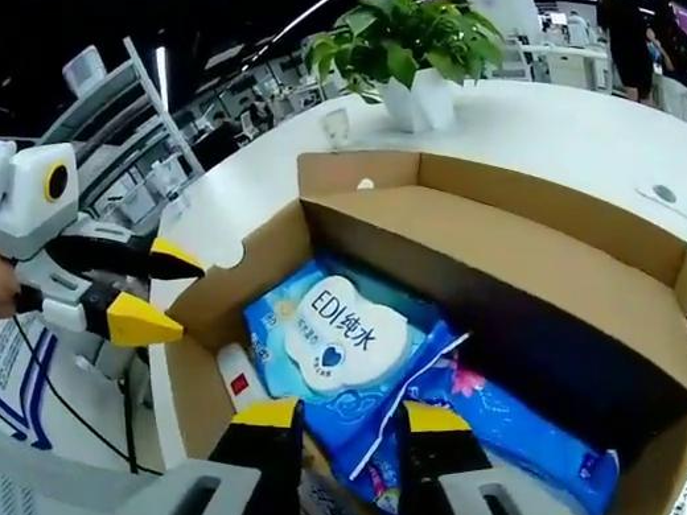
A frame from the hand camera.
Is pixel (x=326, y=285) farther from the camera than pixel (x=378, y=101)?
No
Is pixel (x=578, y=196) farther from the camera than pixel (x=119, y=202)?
No
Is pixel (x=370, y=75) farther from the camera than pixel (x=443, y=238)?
Yes
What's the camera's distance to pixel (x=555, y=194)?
18.0 cm
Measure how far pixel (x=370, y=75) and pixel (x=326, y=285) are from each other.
40.9 cm
